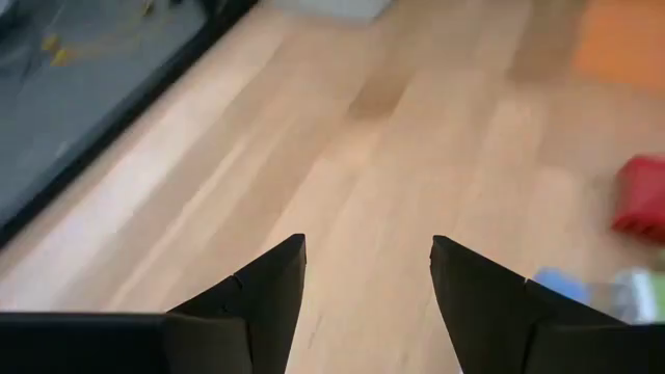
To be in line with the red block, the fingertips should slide 20 cm right.
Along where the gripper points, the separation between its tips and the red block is 11 cm.
